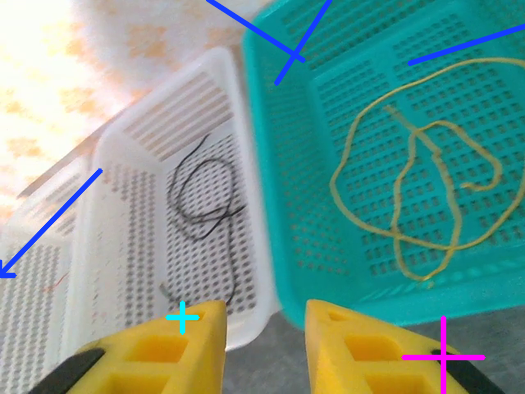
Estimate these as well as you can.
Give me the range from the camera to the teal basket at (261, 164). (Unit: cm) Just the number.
28.5
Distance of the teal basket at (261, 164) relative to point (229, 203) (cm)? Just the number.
15.1
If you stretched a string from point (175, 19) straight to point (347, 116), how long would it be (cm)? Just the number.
23.3
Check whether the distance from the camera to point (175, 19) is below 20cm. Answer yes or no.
no
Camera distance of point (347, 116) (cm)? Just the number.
37.6
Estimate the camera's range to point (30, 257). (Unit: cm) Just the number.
57.7
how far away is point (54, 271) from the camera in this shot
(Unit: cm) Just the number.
59.1
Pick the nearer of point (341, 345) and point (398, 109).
point (341, 345)
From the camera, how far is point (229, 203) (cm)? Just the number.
42.4
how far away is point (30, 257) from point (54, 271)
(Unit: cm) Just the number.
4.7
